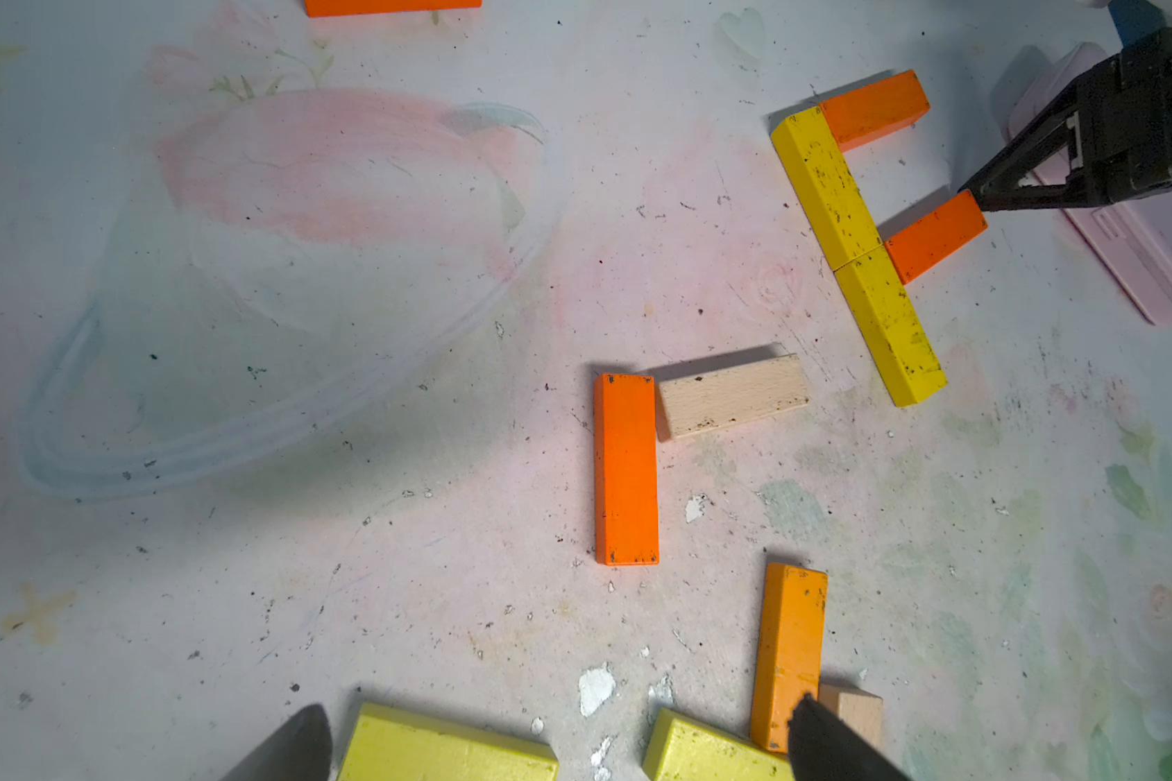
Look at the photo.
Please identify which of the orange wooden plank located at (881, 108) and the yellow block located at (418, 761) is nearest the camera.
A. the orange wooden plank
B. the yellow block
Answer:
B. the yellow block
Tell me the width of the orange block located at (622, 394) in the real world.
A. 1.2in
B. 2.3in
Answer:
A. 1.2in
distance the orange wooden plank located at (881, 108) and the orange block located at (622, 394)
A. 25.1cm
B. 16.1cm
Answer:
A. 25.1cm
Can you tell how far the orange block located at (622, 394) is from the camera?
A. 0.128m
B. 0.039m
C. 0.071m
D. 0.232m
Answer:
D. 0.232m
